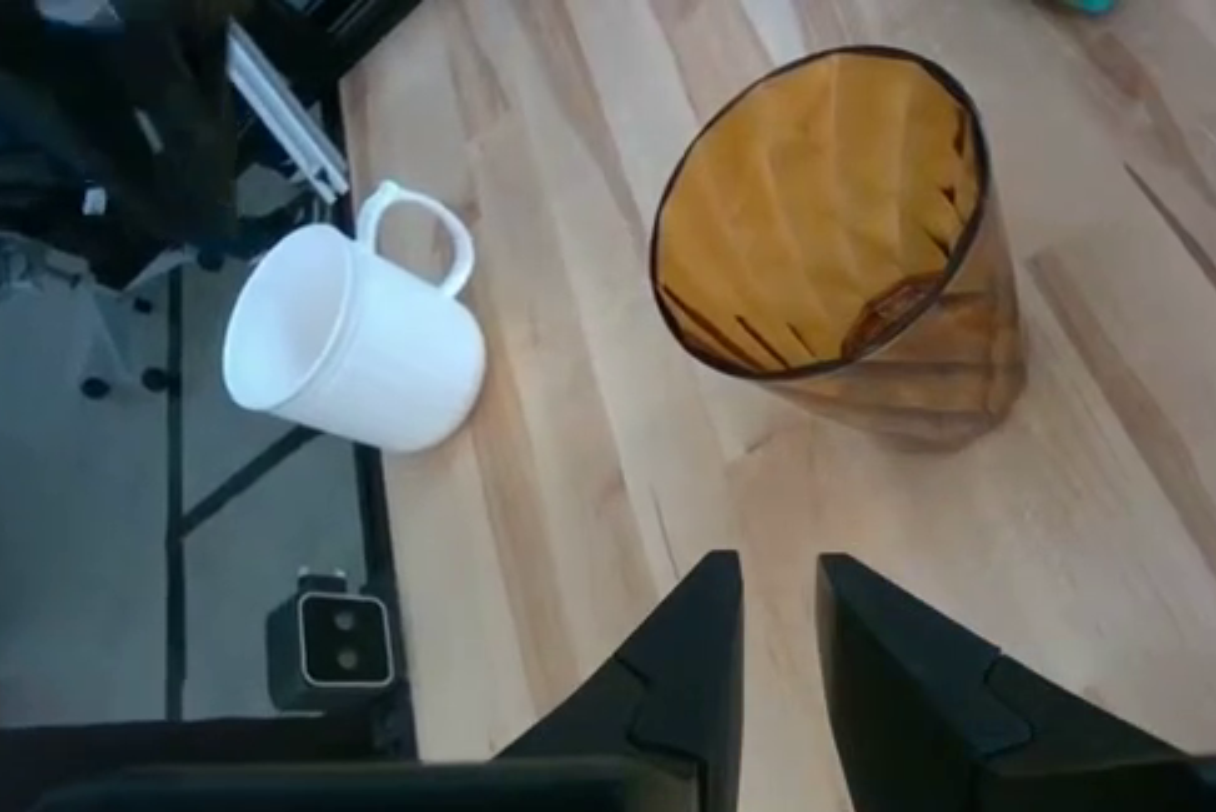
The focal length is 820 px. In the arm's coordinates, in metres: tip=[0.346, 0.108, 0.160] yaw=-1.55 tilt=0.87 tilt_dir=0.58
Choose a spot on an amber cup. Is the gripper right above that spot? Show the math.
Amber cup: at (832, 271)
Spot straight below the gripper: (1059, 673)
Offset right in the image ≈ -0.048 m
Offset up in the image ≈ 0.133 m
Image right, in the arm's axes = (cos(yaw), sin(yaw)) = (cos(-1.55), sin(-1.55)) = (0.021, -1.000)
Image up, in the arm's axes = (-sin(yaw), cos(yaw)) = (1.000, 0.021)
Move = offset right × image right + offset up × image up = -0.048 × (0.021, -1.000) + 0.133 × (1.000, 0.021) = (0.132, 0.051) m
Goal = tip + move = (0.346, 0.108) + (0.132, 0.051) = (0.478, 0.159) m
Distance to move = √(0.132² + 0.051²) = 0.142 m
Lined up (within 0.02 m)? 0.142 ≥ 0.02, so no
